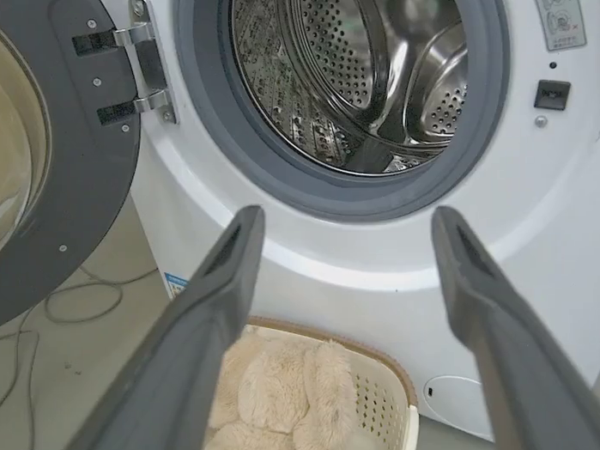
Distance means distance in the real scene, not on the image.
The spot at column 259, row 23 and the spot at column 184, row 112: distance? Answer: 253 millimetres
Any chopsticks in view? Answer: no
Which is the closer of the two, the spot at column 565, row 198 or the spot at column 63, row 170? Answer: the spot at column 565, row 198
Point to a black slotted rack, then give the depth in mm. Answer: I can't see the black slotted rack here.
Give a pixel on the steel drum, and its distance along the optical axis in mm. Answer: column 349, row 35, 708 millimetres
